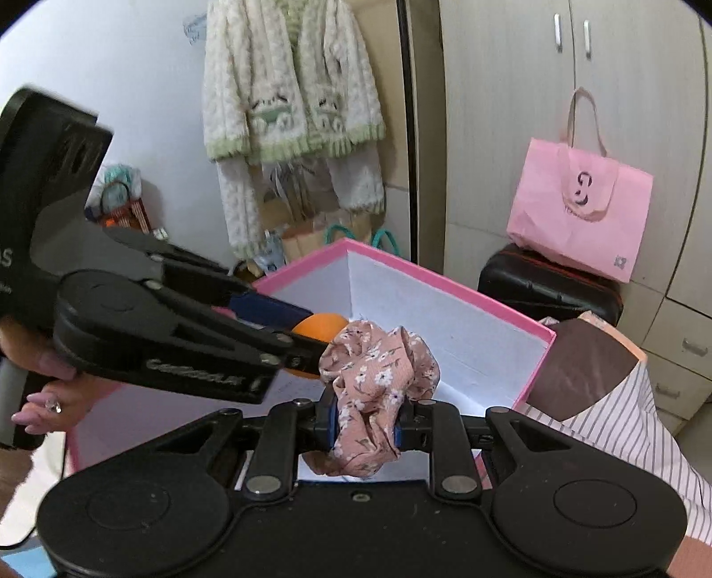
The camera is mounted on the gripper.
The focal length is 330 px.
Checking: how far is point [478, 407] from my camera right now in cm? Number only. Answer: 27.6
Taking depth into account, what's the distance between point [211, 452] and point [109, 169] in cm? Number only. Answer: 140.1
Determine the distance from point [478, 407] to point [486, 128]. (Unit: cm) Number only. Answer: 76.7
Range to point [109, 169] in cm? Number only. Answer: 91.9
